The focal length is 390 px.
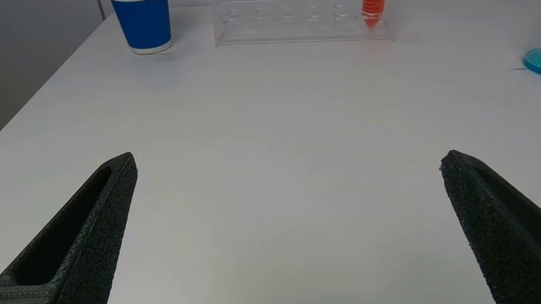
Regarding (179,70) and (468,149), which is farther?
(179,70)

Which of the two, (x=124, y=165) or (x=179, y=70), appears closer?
(x=124, y=165)

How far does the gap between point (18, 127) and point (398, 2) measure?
56.3 centimetres

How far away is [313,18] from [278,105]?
195mm

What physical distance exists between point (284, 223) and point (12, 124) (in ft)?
1.057

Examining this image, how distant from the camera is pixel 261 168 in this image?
33.3 cm

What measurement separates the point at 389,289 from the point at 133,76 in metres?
0.389

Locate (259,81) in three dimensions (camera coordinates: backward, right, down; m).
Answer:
(-0.457, -0.013, -0.081)

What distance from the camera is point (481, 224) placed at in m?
0.101

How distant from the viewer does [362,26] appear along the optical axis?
1.778 ft

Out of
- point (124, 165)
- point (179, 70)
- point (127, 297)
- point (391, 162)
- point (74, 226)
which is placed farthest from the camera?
point (179, 70)

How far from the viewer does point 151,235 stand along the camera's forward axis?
0.279 m

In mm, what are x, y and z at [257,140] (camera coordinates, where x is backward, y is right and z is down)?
(-365, -13, -10)

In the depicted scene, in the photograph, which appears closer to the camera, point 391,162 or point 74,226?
point 74,226

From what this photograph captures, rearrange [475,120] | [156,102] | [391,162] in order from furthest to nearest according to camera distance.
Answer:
[156,102] → [475,120] → [391,162]

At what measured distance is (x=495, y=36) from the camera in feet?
1.746

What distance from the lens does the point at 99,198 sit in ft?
0.315

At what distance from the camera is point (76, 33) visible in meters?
0.747

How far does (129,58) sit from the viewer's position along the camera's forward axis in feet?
1.728

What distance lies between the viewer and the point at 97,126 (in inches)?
15.60

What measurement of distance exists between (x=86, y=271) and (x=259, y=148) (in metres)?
0.277

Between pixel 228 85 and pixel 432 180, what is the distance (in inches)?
9.76

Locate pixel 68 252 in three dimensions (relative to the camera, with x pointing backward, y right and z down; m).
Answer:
(-0.082, -0.044, 0.022)
